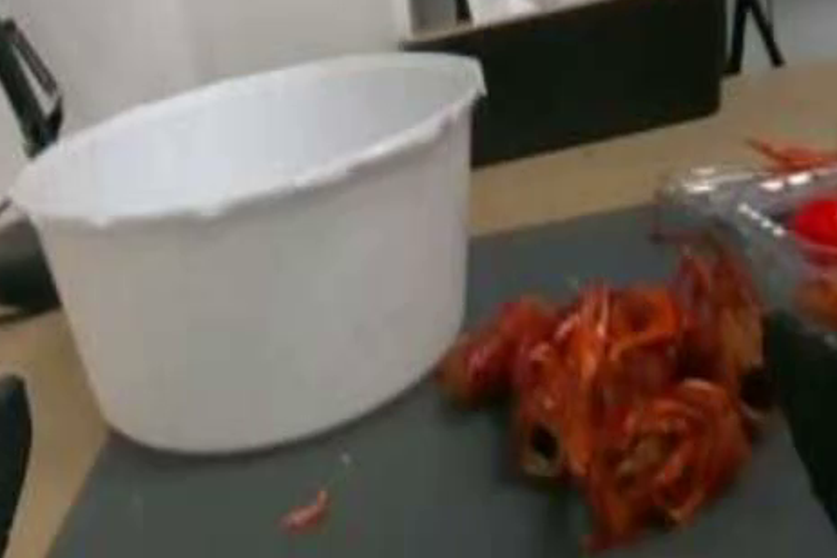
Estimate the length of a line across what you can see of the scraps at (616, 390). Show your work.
Physical size ≈ 9.1 cm
Endpoints: (582, 290), (663, 527)
Apparent size = √((663 - 582)² + (527 - 290)²) = 250 px
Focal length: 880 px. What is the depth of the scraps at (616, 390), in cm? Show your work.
Distance from the camera = focal length · physical size / apparent size = 880 · 9.1 / 250 = 32.0 cm
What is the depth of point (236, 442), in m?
0.38
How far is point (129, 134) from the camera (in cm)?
51.8
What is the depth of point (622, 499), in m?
0.29
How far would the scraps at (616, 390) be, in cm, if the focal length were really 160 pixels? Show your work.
Distance from the camera = focal length · physical size / apparent size = 160 · 9.1 / 250 = 5.8 cm
